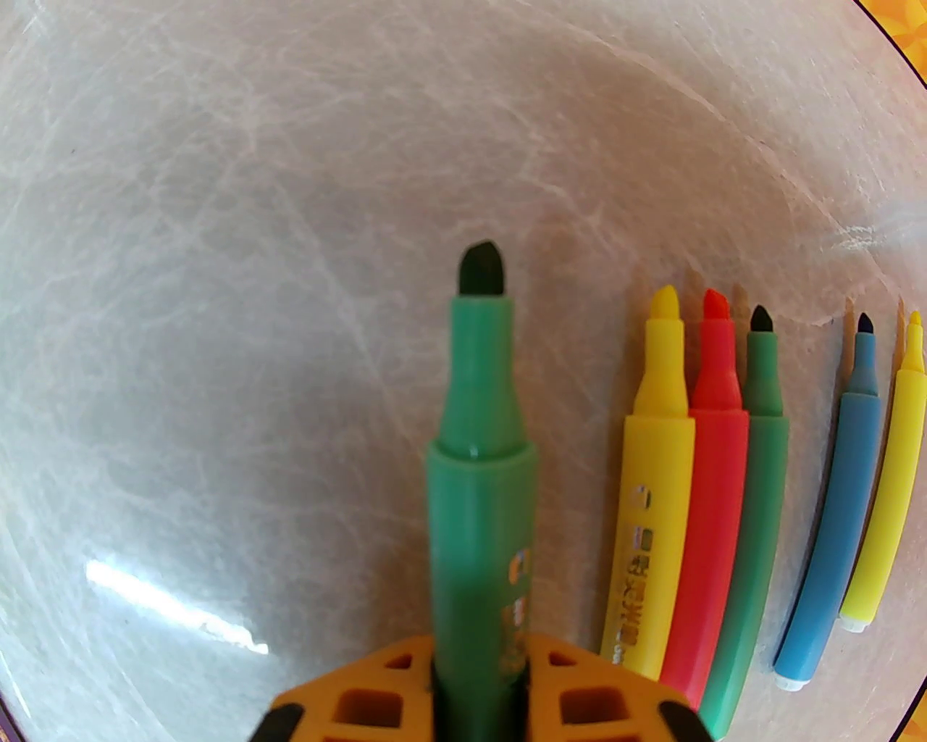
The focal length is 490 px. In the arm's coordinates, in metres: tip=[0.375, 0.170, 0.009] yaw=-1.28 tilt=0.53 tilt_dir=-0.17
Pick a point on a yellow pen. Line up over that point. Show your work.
Yellow pen: pixel (657, 429)
Spot straight below the gripper: (472, 630)
Error right in the picture ≈ 0.033 m
Error up in the picture ≈ 0.042 m
Picture right, in the arm's axes = (cos(yaw), sin(yaw)) = (cos(-1.28), sin(-1.28)) = (0.287, -0.958)
Picture up, in the arm's axes = (-sin(yaw), cos(yaw)) = (0.958, 0.287)
Move = error right · picture right + error up · picture up = 0.033 · (0.287, -0.958) + 0.042 · (0.958, 0.287) = (0.050, -0.020) m
Goal = tip + move = (0.375, 0.170) + (0.050, -0.020) = (0.425, 0.150) m
Distance to move = √(0.050² + (-0.020)²) = 0.054 m
Lined up already (within 0.02 m)? 0.054 ≥ 0.02, so no
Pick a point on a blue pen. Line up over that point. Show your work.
Blue pen: pixel (815, 611)
Spot straight below the gripper: (472, 630)
Error right in the picture ≈ 0.105 m
Error up in the picture ≈ -0.017 m, after correcting for the viewing angle (in raw pixels, the point is above the landing spot)
Picture right, in the arm's axes = (cos(yaw), sin(yaw)) = (cos(-1.28), sin(-1.28)) = (0.287, -0.958)
Picture up, in the arm's axes = (-sin(yaw), cos(yaw)) = (0.958, 0.287)
Move = error right · picture right + error up · picture up = 0.105 · (0.287, -0.958) + (-0.017) · (0.958, 0.287) = (0.014, -0.105) m
Goal = tip + move = (0.375, 0.170) + (0.014, -0.105) = (0.389, 0.065) m
Distance to move = √(0.014² + (-0.105)²) = 0.106 m
Lined up already (within 0.02 m)? 0.106 ≥ 0.02, so no
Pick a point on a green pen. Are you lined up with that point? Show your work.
Green pen: pixel (768, 454)
Spot straight below the gripper: (472, 630)
Error right in the picture ≈ 0.067 m
Error up in the picture ≈ 0.035 m
Picture right, in the arm's axes = (cos(yaw), sin(yaw)) = (cos(-1.28), sin(-1.28)) = (0.287, -0.958)
Picture up, in the arm's axes = (-sin(yaw), cos(yaw)) = (0.958, 0.287)
Move = error right · picture right + error up · picture up = 0.067 · (0.287, -0.958) + 0.035 · (0.958, 0.287) = (0.053, -0.054) m
Goal = tip + move = (0.375, 0.170) + (0.053, -0.054) = (0.428, 0.116) m
Distance to move = √(0.053² + (-0.054)²) = 0.076 m
Lined up (within 0.02 m)? 0.076 ≥ 0.02, so no
